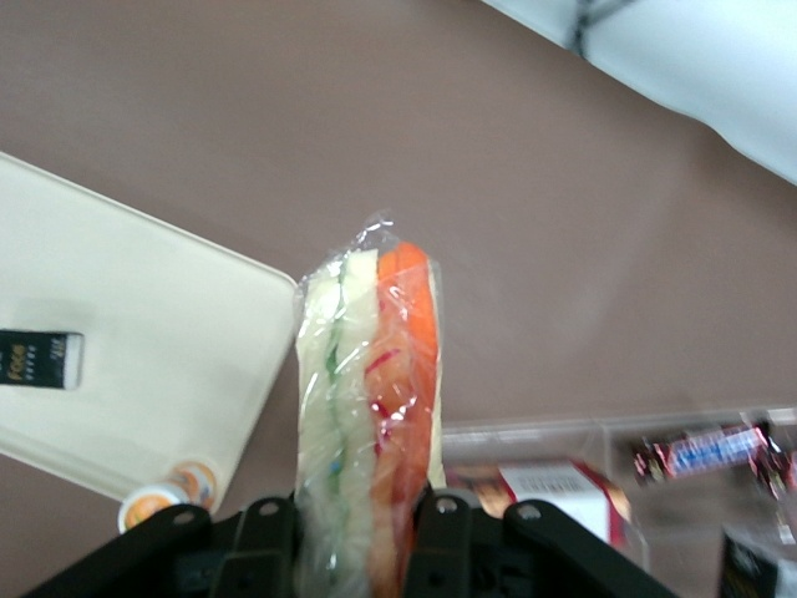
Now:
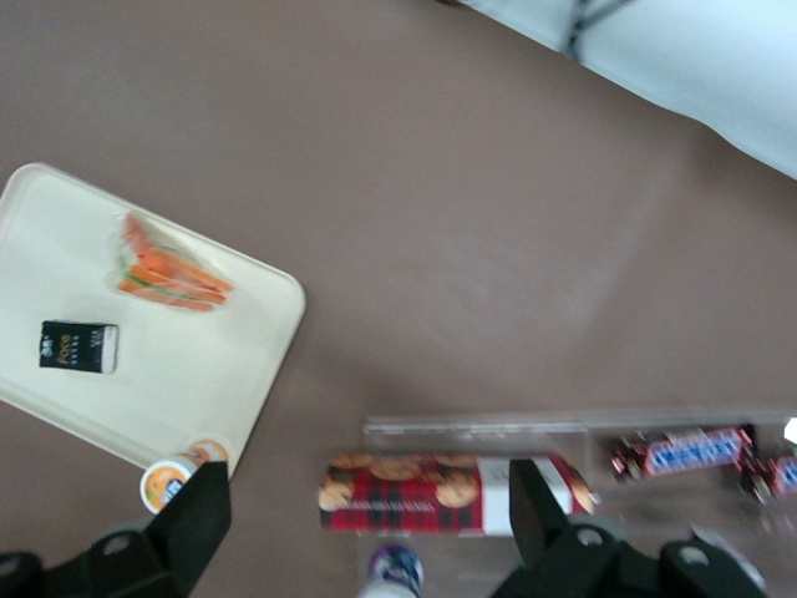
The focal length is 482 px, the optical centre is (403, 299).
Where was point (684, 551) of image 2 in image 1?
on the gripper
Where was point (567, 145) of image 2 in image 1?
[574, 139]
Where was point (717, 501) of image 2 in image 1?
[732, 499]
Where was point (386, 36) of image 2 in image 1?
[387, 22]
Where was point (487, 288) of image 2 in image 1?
[498, 286]
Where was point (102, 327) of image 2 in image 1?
[64, 335]
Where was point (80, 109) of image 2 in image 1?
[35, 85]
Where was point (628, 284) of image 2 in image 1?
[638, 281]
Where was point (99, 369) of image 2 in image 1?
[60, 385]
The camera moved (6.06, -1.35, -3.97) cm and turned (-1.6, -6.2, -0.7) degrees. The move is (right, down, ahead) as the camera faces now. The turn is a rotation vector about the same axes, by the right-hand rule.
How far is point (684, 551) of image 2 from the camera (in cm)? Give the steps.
Match in image 1: it moves with the camera, so can't triangulate
Estimated depth: about 9.1 cm
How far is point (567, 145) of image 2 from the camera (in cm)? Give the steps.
Match in image 1: (574, 139)
Lens distortion: small
Corrected for the turn = (574, 139) rotated by (1.6, 6.2, 0.7) degrees = (640, 119)
Disparity in x = 640 - 567 = 73 px
Pixels from centre = 640 - 403 = 237 px
Depth = (focal length * move right - pixels from centre * move ahead) / disparity = (482 * 6.06 - 237 * (-3.97)) / 73 = (2920.92 - (-940.89)) / 73 = 3861.81 / 73 = 52.9 cm
